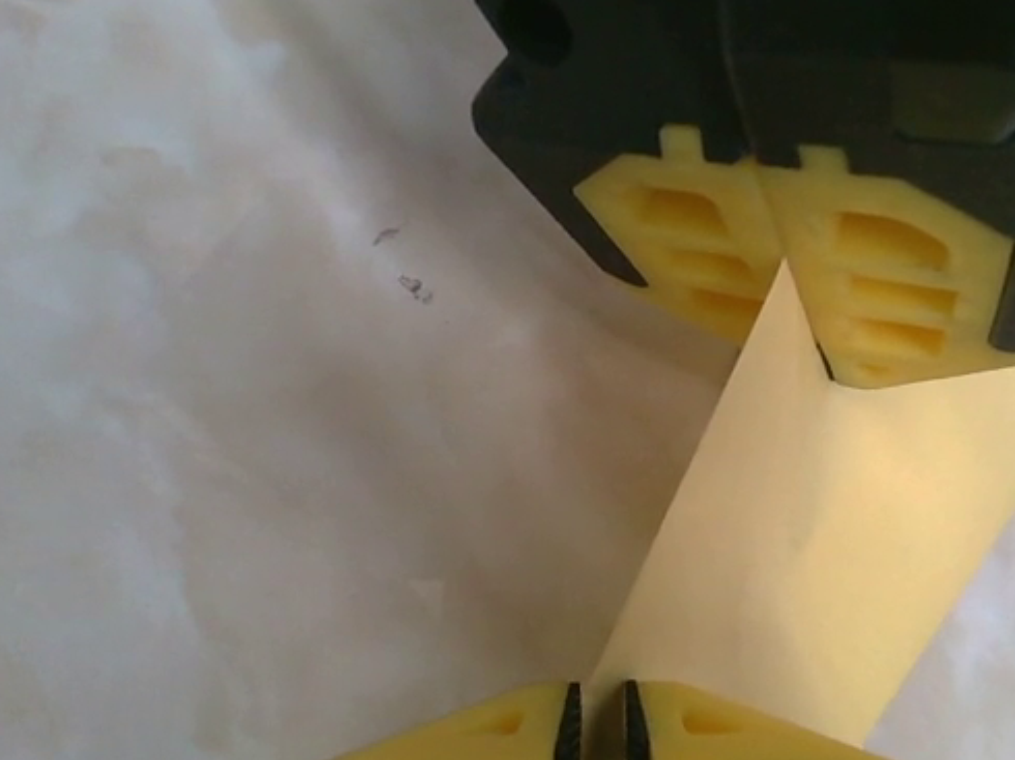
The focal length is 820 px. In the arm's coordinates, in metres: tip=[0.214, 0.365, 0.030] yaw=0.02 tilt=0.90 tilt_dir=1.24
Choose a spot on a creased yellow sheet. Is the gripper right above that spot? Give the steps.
Creased yellow sheet: at (837, 512)
Spot straight below the gripper: (595, 720)
Error right in the picture ≈ 0.043 m
Error up in the picture ≈ 0.031 m
Picture right, in the arm's axes = (cos(yaw), sin(yaw)) = (cos(0.02), sin(0.02)) = (1.000, 0.020)
Picture up, in the arm's axes = (-sin(yaw), cos(yaw)) = (-0.020, 1.000)
Move = error right × picture right + error up × picture up = 0.043 × (1.000, 0.020) + 0.031 × (-0.020, 1.000) = (0.042, 0.032) m
Target = tip + move = (0.214, 0.365) + (0.042, 0.032) = (0.256, 0.397) m
Distance to move = √(0.042² + 0.032²) = 0.053 m
Lined up (within 0.02 m)? 0.053 ≥ 0.02, so no
